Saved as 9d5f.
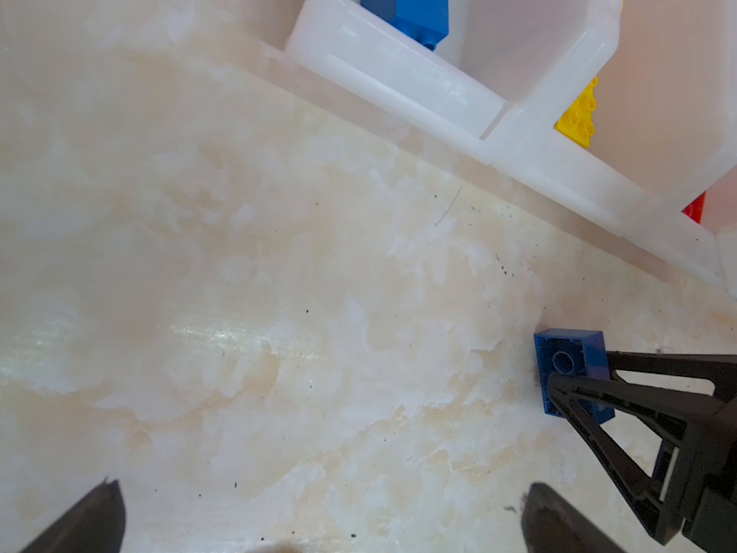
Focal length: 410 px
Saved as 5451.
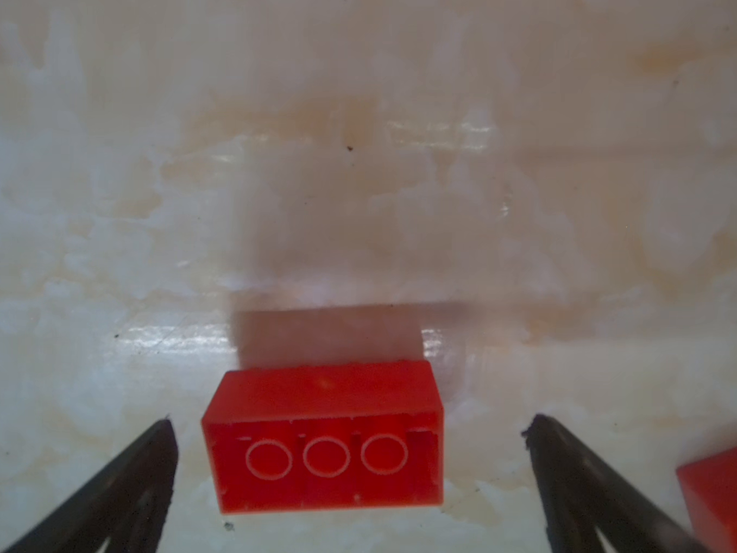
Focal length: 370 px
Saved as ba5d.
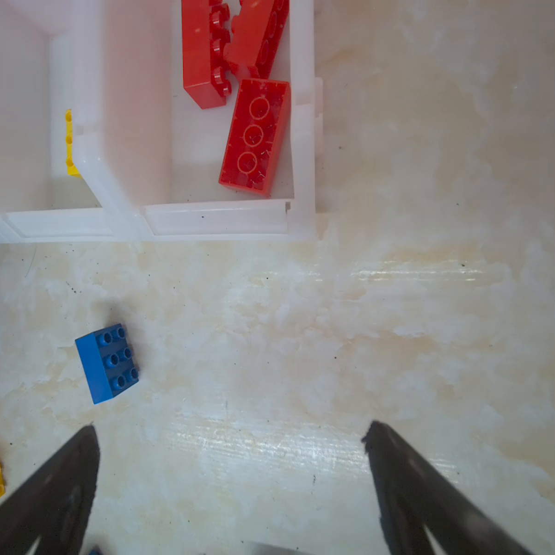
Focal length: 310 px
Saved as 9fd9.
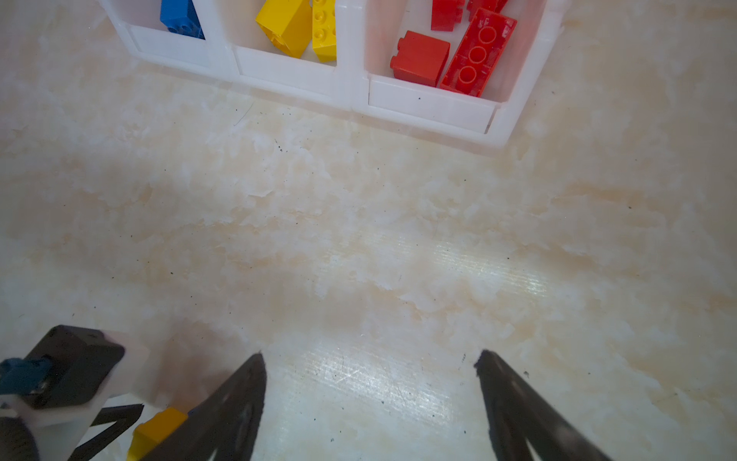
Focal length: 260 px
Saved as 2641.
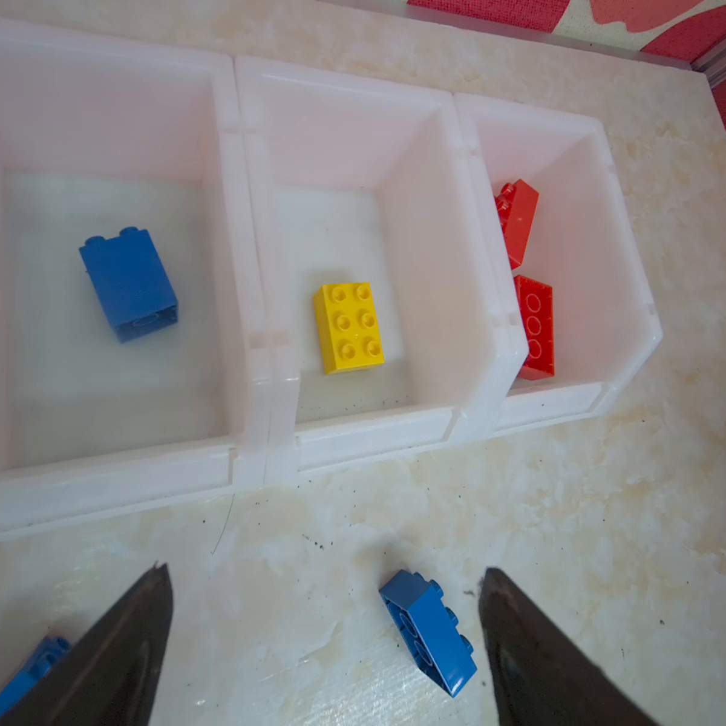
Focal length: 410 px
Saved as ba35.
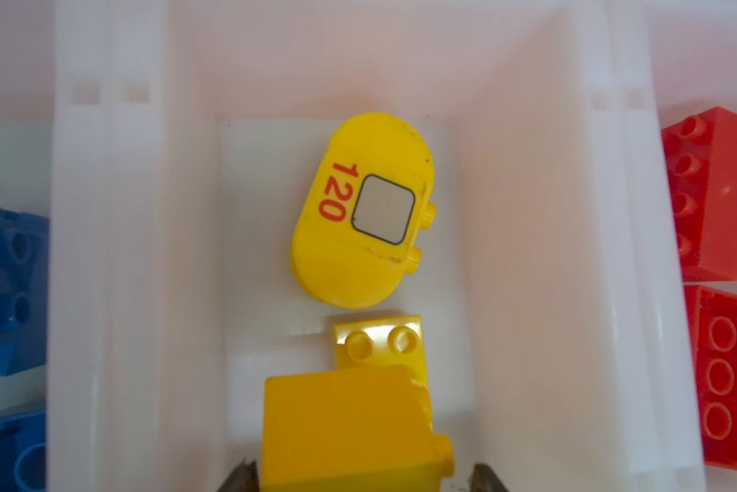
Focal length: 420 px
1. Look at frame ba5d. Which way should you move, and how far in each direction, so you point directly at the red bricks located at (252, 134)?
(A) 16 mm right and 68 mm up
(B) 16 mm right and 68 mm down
(A) 16 mm right and 68 mm up
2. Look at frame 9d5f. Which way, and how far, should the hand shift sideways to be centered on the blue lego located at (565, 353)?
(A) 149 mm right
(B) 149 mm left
(A) 149 mm right
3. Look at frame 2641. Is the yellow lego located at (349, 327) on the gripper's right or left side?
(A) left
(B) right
(B) right
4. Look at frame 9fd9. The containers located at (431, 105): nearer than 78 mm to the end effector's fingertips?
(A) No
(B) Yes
(A) No
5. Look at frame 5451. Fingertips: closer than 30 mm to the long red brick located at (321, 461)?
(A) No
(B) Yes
(B) Yes
